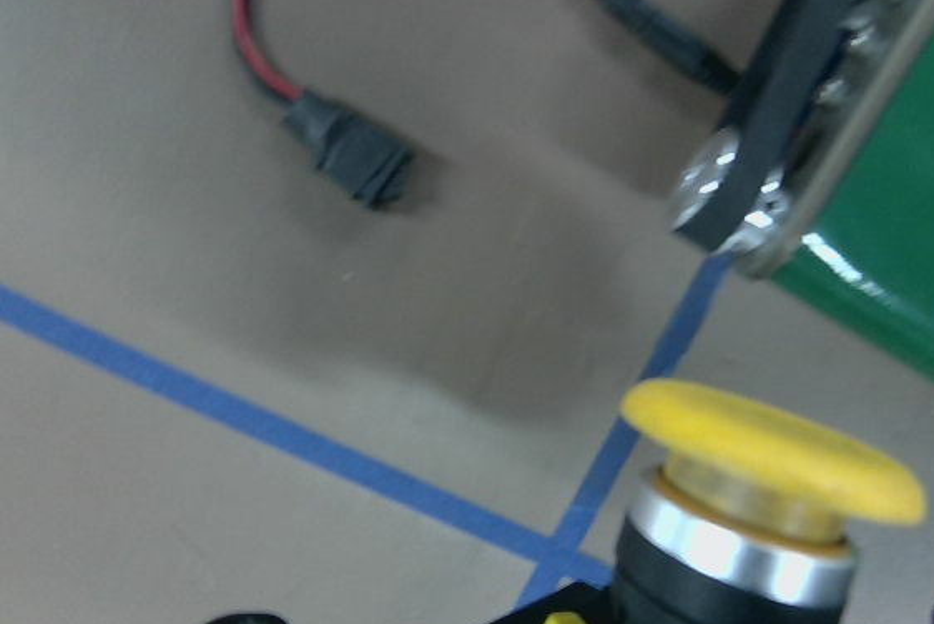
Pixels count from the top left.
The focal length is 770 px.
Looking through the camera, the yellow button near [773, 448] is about 4.7 in away.
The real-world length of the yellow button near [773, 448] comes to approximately 2.0 in.
